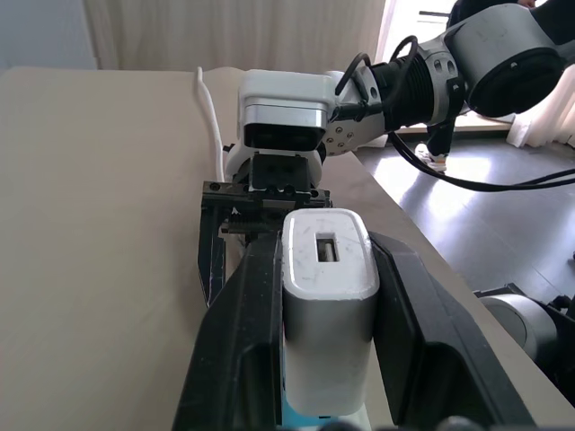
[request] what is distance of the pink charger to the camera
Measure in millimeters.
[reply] There isn't a pink charger in this view.
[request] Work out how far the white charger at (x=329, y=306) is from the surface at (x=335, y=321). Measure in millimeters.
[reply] about 5 mm
